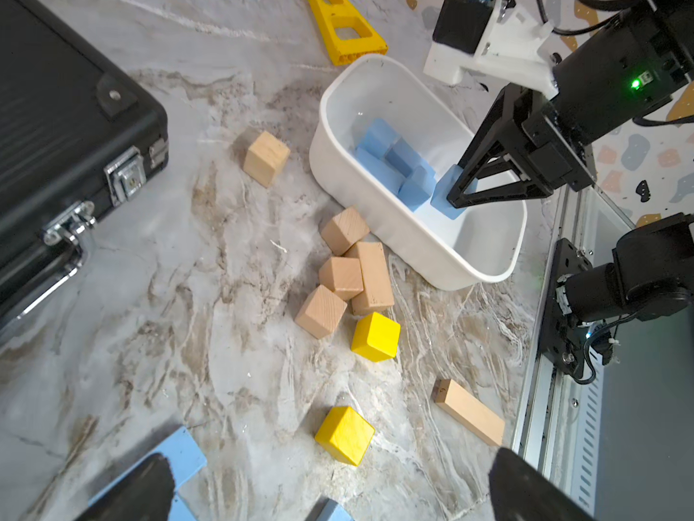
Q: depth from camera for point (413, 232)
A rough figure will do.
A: 31 cm
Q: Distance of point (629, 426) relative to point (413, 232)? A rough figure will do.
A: 41 cm
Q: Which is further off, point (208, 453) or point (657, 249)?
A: Point (657, 249)
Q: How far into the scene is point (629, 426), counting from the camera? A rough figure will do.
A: 44 cm
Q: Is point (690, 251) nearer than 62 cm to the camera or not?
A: Yep
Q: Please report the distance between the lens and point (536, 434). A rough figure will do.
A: 36 cm
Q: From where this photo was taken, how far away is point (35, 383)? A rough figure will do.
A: 19 cm
